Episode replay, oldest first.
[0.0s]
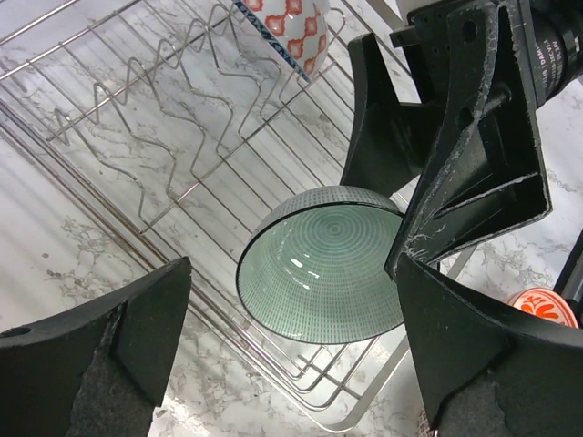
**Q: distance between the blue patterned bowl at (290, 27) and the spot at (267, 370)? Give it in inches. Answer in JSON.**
{"result_in": 11.9}

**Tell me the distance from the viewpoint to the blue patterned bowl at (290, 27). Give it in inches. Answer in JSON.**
{"result_in": 10.9}

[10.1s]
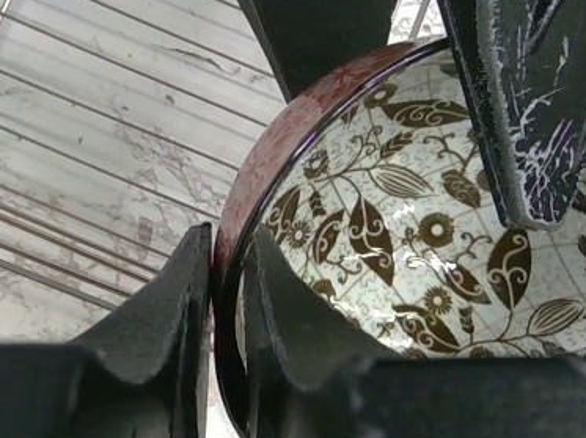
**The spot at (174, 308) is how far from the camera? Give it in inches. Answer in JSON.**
{"result_in": 3.7}

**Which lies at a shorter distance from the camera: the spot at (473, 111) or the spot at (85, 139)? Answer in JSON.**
{"result": "spot at (473, 111)"}

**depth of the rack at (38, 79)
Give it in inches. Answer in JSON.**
{"result_in": 14.1}

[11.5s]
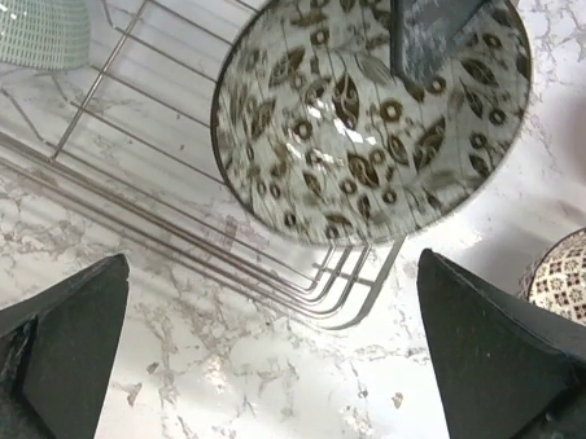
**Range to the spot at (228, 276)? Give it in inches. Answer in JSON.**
{"result_in": 14.2}

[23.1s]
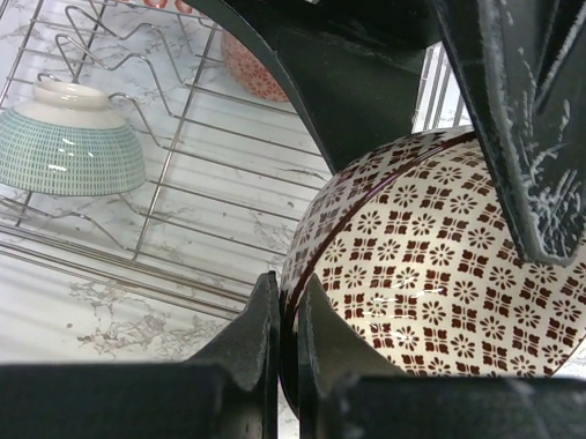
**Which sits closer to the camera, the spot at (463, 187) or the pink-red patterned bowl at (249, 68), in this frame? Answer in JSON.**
{"result": "spot at (463, 187)"}

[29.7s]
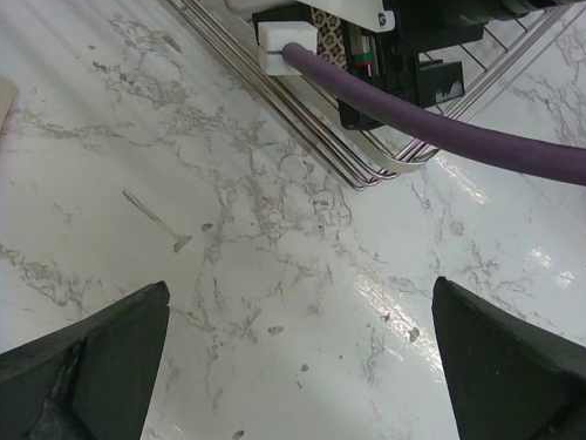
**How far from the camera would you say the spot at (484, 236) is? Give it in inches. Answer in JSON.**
{"result_in": 14.4}

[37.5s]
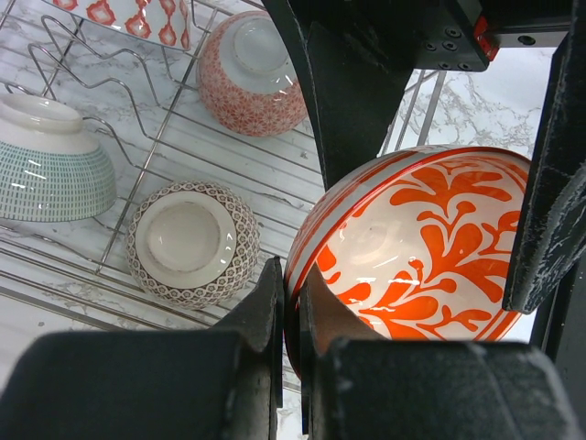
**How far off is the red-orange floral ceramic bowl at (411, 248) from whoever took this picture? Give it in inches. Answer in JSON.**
{"result_in": 6.8}

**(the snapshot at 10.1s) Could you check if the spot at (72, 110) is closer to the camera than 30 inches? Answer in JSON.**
{"result": true}

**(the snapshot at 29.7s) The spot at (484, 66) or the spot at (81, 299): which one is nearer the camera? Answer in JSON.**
{"result": "spot at (81, 299)"}

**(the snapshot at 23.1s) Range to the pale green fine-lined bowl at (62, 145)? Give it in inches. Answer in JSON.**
{"result_in": 11.4}

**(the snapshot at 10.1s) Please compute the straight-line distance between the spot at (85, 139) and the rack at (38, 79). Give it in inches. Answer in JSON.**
{"result_in": 1.9}

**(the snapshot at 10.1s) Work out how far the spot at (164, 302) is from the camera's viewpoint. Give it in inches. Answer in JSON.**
{"result_in": 3.8}

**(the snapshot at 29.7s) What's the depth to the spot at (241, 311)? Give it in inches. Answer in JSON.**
{"result_in": 12.8}

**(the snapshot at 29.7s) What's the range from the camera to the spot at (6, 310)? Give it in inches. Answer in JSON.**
{"result_in": 12.0}

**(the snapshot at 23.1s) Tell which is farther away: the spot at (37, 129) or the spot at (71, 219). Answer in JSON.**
{"result": "spot at (71, 219)"}

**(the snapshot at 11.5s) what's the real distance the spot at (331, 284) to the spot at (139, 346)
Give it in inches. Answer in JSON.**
{"result_in": 5.5}

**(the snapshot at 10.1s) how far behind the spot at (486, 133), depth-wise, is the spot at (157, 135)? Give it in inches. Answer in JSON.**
{"result_in": 10.0}

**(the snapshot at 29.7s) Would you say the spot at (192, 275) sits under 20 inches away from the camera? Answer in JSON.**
{"result": true}

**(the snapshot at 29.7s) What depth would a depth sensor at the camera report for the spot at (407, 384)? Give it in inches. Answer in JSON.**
{"result_in": 12.9}

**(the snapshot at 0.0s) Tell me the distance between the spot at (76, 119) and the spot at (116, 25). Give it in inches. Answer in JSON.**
{"result_in": 4.3}

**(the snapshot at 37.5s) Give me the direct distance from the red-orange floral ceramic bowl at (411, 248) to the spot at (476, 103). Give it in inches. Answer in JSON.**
{"result_in": 12.4}

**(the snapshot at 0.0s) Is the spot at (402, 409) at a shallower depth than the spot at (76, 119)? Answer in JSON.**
{"result": false}

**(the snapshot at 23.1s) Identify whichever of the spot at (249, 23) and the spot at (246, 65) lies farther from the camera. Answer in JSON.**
{"result": "spot at (246, 65)"}

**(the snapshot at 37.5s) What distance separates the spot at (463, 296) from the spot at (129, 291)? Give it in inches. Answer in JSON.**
{"result_in": 11.4}

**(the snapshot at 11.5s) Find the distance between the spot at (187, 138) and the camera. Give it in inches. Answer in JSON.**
{"result_in": 14.3}

